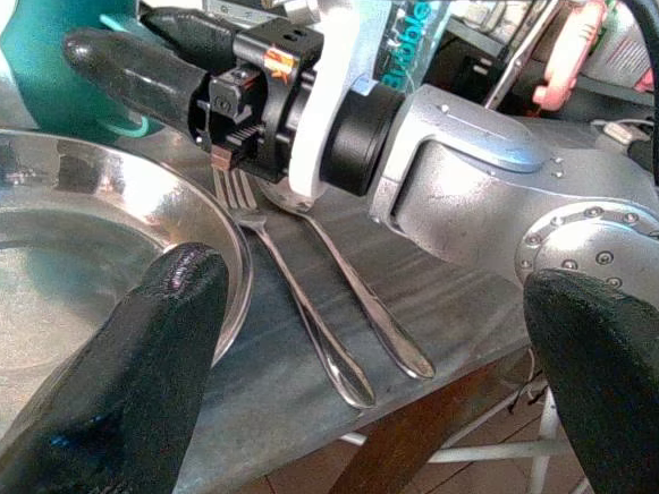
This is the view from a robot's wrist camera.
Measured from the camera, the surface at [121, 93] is 17.9 cm away.
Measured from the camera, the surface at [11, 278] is 18.6 cm away.
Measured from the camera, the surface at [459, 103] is 17.4 cm away.
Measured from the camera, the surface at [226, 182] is 28.8 cm away.
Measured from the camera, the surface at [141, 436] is 6.3 cm away.
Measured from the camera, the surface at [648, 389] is 6.2 cm away.
